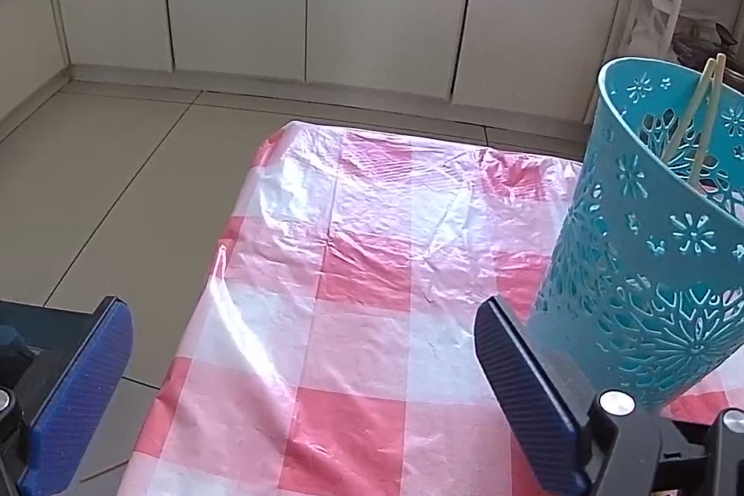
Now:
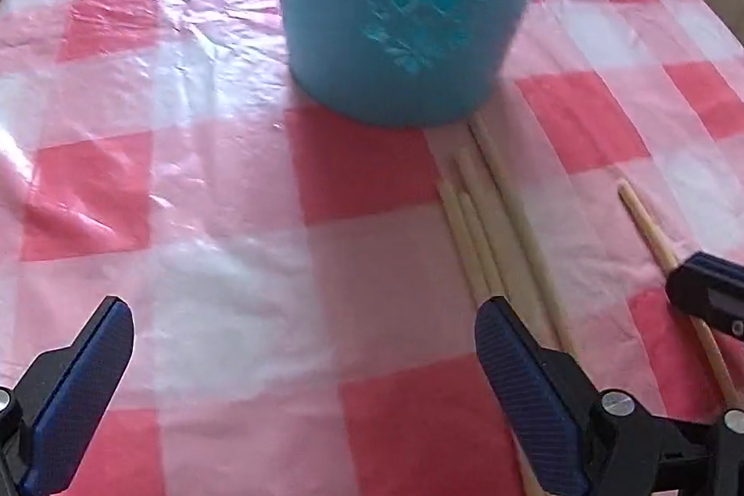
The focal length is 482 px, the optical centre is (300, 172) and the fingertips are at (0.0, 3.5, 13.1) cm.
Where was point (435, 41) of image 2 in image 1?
[646, 400]
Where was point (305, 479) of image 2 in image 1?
out of view
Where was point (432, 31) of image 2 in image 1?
[648, 396]
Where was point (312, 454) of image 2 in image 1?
out of view
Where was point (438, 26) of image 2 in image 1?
[653, 394]
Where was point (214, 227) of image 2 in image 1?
out of view
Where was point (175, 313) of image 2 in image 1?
out of view
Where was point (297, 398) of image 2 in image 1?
out of view
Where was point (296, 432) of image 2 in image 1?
out of view
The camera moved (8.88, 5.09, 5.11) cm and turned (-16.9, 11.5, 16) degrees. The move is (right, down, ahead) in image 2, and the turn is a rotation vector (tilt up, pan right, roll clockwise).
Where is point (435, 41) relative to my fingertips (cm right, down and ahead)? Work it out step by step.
In image 1: (646, 400)
Lens distortion: too large to triangulate
Depth ≈ 15.1 cm
Right of the camera ≈ 4.5 cm
Down from the camera ≈ -4.4 cm
Offset = (right, down, depth) − fingertips = (4.5, -4.4, 15.1) − (0.0, 3.5, 13.1) = (4.5, -7.9, 2.0) cm
Would closing now pinch that exact spot? no
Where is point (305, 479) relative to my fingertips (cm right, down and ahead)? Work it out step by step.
In image 1: out of view, so can't triangulate
Depth ≈ 11.7 cm
Right of the camera ≈ 0.1 cm
Down from the camera ≈ 8.8 cm
Offset = (right, down, depth) − fingertips = (0.1, 8.8, 11.7) − (0.0, 3.5, 13.1) = (0.1, 5.3, -1.4) cm
Would closing now pinch that exact spot? no
